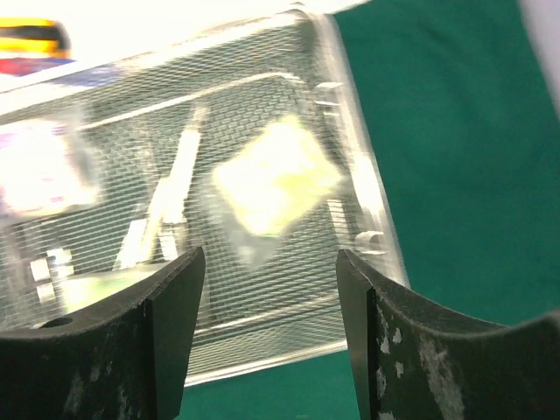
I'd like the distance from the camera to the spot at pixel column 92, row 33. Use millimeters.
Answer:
That's 325 millimeters.
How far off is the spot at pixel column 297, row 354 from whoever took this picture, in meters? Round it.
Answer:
Roughly 0.24 meters.
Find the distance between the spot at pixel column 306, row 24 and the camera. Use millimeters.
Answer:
That's 306 millimeters.
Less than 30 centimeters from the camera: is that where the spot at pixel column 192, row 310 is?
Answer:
yes
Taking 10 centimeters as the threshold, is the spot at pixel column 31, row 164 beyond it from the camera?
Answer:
yes
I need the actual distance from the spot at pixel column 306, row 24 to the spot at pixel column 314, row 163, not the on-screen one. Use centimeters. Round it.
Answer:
They're about 13 centimeters apart.
